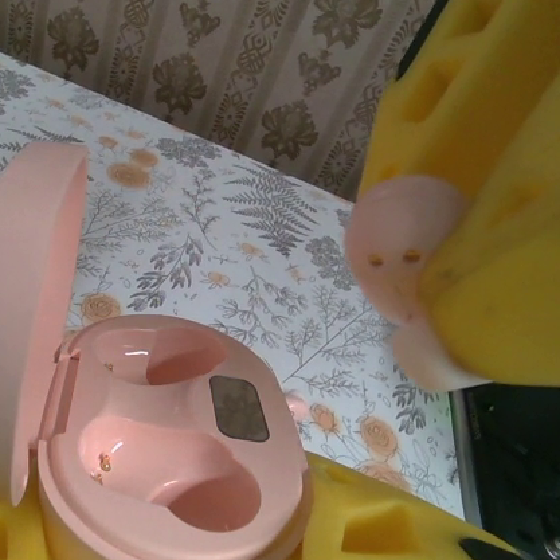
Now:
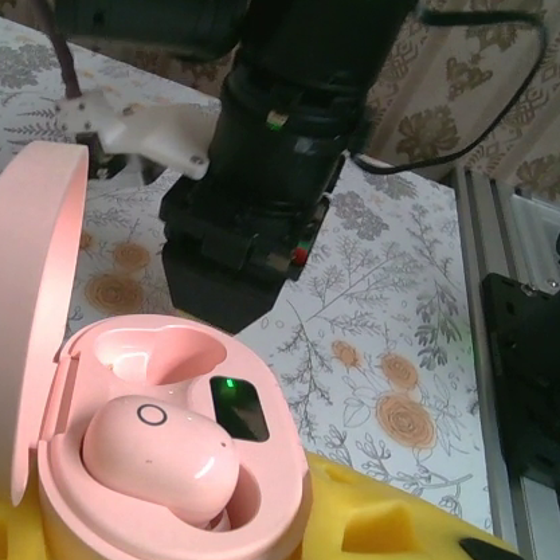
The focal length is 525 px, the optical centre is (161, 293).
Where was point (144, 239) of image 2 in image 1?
[114, 290]
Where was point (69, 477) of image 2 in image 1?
moved
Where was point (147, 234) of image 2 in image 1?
[117, 284]
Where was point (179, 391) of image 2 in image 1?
moved
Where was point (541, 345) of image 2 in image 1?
[520, 411]
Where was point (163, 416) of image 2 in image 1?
moved
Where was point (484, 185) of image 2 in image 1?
hidden
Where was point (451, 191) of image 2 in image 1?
hidden
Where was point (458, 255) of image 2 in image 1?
hidden
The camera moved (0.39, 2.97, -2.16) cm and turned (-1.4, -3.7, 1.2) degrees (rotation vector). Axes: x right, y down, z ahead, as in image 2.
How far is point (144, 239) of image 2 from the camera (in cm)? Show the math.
In image 1: (114, 290)
Lens distortion: small
Without the rotation = (114, 290) rotated by (1.4, 3.7, -1.2) degrees = (148, 278)
Disparity in y = 278 − 239 = 39 px
Pixels from centre = 278 − 293 = -15 px
Depth = (focal length × move down − pixels from centre × move ahead) / disparity = (525 × 2.97 − (-15) × (-2.16)) / 39 = (1559.25 − 32.4) / 39 = 1526.85 / 39 = 39.1 cm
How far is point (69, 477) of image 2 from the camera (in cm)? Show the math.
In image 1: it moved, so can't triangulate
Estimated depth ≈ 6.5 cm
